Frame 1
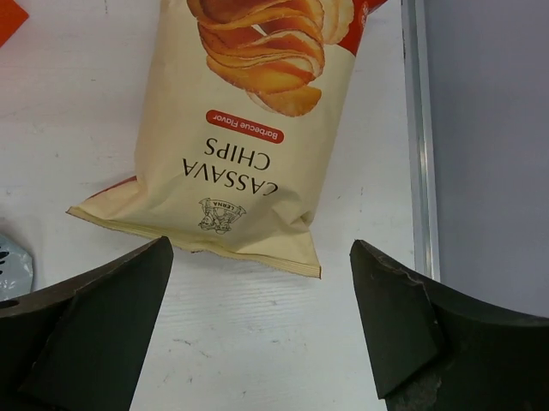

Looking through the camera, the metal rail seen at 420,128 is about thirty-four centimetres away.
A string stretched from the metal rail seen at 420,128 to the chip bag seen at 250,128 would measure twenty-one centimetres.
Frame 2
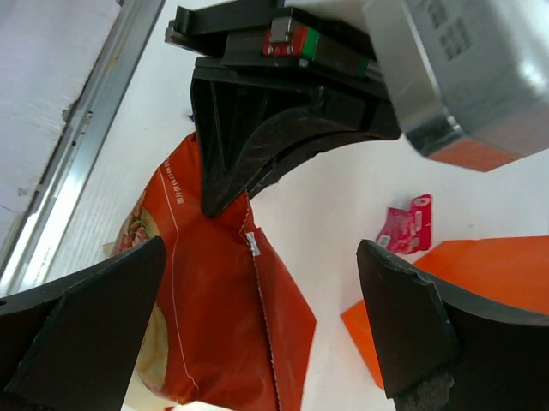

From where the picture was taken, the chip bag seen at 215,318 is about seventeen centimetres away.
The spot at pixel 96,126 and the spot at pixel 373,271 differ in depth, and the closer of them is the spot at pixel 373,271.
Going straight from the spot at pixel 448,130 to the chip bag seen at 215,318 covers fourteen centimetres.
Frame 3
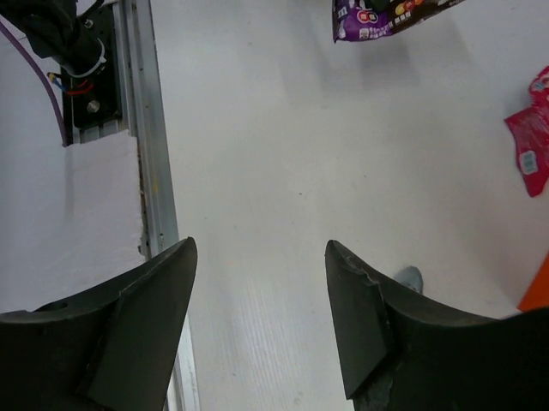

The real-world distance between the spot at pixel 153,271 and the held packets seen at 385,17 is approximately thirty centimetres.
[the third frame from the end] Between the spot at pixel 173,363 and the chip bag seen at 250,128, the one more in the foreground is the chip bag seen at 250,128.
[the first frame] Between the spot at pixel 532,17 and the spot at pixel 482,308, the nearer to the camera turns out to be the spot at pixel 482,308.
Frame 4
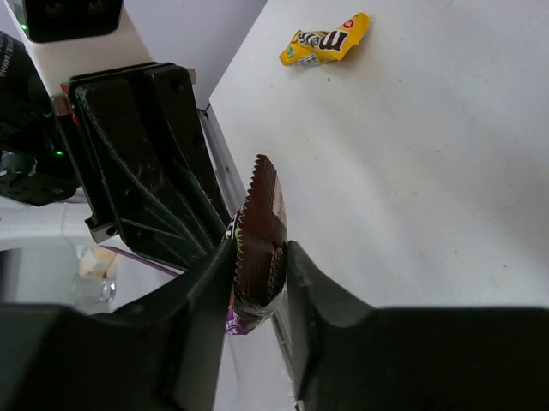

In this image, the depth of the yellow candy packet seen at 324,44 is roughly forty centimetres.
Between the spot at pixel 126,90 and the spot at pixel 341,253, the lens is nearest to the spot at pixel 126,90.
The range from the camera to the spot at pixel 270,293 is thirteen centimetres.
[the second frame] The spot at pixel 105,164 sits thirty-eight centimetres from the camera.
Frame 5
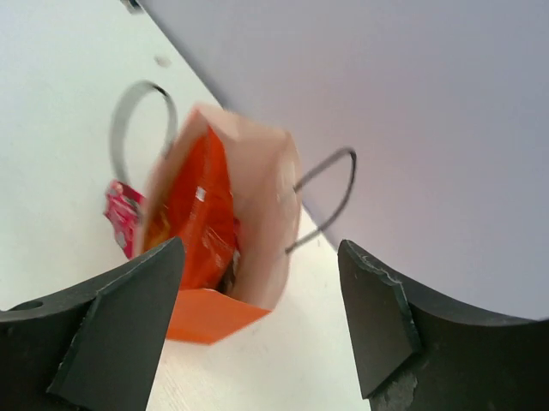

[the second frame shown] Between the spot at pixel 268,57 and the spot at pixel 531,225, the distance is sixty-four centimetres.
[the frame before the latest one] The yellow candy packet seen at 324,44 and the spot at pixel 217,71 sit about thirty-six centimetres from each other.
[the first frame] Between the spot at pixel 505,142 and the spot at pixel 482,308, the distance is twenty-seven centimetres.
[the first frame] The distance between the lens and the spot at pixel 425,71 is thirty-four centimetres.
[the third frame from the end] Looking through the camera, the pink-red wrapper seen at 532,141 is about thirty-two centimetres away.
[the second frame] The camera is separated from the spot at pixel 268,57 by eleven centimetres.
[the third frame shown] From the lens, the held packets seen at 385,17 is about twenty-nine centimetres away.
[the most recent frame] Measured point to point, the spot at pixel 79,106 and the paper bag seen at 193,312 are forty-eight centimetres apart.
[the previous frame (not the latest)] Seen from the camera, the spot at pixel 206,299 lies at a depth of nine centimetres.
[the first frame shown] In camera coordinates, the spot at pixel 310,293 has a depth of thirty-two centimetres.
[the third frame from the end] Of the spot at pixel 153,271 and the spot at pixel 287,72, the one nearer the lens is the spot at pixel 153,271.
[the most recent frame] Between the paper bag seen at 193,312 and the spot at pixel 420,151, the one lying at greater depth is the spot at pixel 420,151.
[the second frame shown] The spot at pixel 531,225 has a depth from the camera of fifty-seven centimetres.
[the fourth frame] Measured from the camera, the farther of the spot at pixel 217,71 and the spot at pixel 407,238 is the spot at pixel 217,71.
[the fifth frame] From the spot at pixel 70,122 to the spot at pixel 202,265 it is forty-two centimetres.
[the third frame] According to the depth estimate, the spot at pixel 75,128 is forty-seven centimetres from the camera.
